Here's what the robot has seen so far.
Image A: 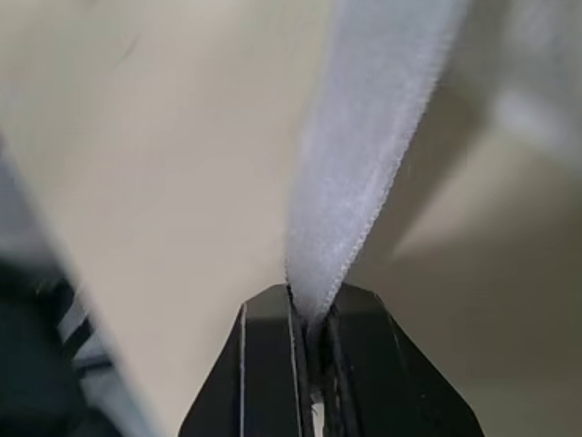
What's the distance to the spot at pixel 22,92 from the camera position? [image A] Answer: 6.2 in
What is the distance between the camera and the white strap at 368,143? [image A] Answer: 3.8 in
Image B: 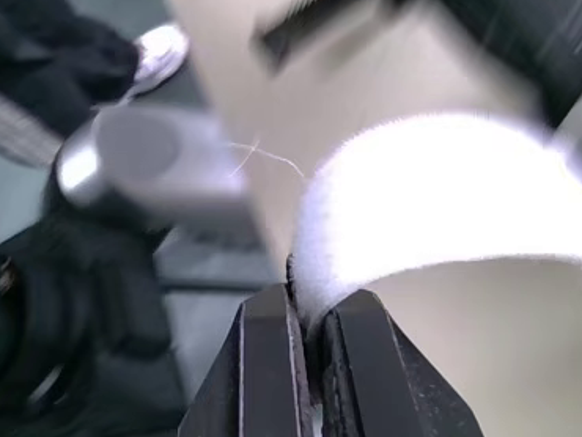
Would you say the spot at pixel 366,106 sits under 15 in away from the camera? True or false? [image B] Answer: True
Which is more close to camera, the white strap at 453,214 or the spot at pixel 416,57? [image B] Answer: The white strap at 453,214
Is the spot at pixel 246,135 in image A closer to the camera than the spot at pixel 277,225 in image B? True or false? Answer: True
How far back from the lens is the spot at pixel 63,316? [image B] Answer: 11.6 in
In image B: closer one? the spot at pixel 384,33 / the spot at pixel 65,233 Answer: The spot at pixel 384,33
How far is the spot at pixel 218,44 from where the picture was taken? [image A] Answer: 5.1 in
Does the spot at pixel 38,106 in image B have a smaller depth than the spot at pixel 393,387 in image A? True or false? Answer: False
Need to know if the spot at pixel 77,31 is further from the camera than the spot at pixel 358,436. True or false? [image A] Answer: True
